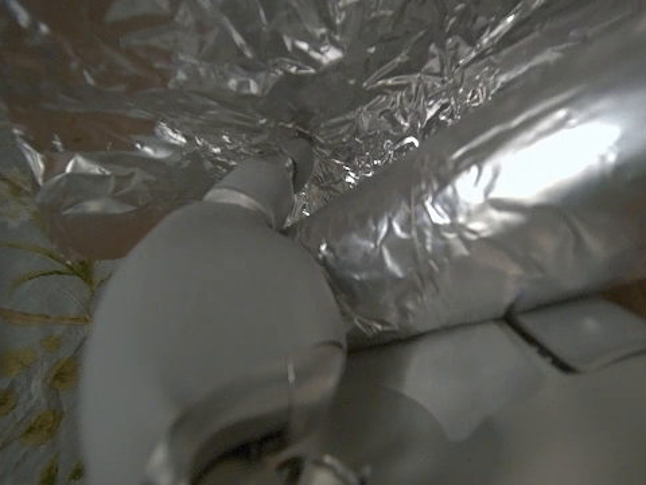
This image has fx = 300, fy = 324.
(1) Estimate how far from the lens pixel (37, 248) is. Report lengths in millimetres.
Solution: 404 mm.
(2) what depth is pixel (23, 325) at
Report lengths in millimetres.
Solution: 369 mm.
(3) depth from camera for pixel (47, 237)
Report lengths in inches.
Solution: 16.4 in.
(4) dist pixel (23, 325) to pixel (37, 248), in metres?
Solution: 0.086 m.
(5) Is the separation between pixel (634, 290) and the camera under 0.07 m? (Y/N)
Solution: N.
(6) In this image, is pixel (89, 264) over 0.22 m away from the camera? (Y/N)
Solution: Y.
